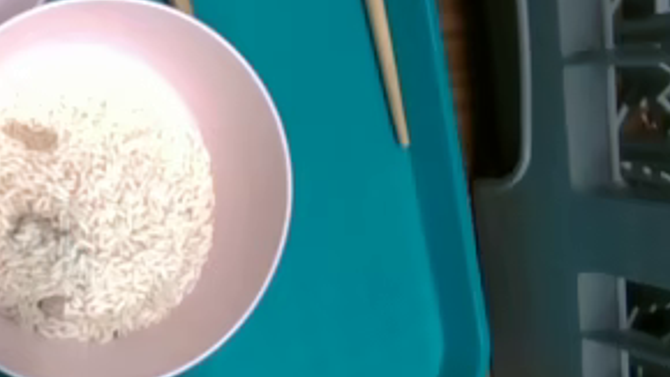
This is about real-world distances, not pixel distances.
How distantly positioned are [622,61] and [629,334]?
0.365 feet

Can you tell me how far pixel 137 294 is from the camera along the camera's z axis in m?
0.251

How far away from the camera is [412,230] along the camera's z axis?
34.3cm

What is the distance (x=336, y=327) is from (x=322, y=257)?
33mm

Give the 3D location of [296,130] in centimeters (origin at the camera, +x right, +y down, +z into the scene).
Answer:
(-1.6, -2.3, 30.4)

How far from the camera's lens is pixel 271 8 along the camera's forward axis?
0.292 meters

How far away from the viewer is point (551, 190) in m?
0.327

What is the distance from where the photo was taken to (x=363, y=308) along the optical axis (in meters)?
0.334

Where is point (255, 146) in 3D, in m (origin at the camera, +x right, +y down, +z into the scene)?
(-0.027, -0.014, 0.254)

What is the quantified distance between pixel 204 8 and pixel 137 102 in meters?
0.046

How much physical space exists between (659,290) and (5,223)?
26.0 centimetres

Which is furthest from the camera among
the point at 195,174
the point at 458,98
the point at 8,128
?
the point at 458,98

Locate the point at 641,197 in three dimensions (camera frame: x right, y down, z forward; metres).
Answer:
(0.111, 0.004, 0.297)

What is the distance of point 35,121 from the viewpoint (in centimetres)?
24.0

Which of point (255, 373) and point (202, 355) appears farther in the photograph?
point (255, 373)

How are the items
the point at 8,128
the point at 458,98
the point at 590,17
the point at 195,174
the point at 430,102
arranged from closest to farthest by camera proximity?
the point at 8,128
the point at 195,174
the point at 590,17
the point at 430,102
the point at 458,98

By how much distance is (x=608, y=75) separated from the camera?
30.3 centimetres

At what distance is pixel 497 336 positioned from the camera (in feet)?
1.236

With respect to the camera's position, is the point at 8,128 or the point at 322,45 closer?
the point at 8,128

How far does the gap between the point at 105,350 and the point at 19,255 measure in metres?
0.043

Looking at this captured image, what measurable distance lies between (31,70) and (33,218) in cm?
4.8

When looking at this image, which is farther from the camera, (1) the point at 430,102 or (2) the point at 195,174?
(1) the point at 430,102

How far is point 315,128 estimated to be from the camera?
30.9 cm
